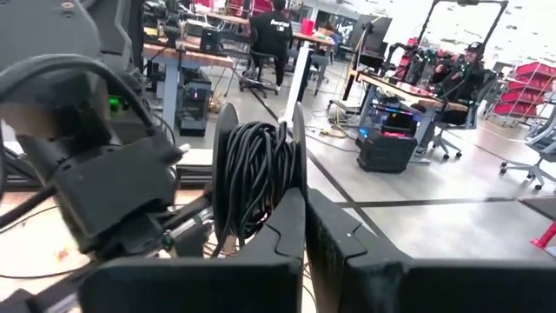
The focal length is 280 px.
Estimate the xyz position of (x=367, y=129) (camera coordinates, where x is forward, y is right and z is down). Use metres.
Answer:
(3.315, 1.064, -0.289)

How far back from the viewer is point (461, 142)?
4.299 m

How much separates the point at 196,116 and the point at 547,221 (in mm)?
3453

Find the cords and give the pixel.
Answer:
[253,169]

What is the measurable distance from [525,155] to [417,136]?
237.6 centimetres

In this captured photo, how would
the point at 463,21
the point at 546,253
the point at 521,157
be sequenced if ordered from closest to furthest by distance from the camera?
the point at 546,253 < the point at 463,21 < the point at 521,157

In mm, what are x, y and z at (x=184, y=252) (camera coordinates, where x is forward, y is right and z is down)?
(184, -61, 65)

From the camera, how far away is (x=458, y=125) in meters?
3.159

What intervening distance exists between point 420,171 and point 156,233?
10.798 feet

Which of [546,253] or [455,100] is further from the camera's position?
[455,100]

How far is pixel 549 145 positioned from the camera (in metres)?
3.182

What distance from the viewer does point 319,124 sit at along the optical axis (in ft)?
12.119

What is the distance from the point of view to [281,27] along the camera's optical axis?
11.783 ft

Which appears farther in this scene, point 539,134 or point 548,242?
point 539,134

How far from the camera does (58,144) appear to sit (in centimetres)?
17.7

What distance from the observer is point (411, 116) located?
3.003 m

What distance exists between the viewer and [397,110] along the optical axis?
302.2cm

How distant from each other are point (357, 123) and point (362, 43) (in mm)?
1028
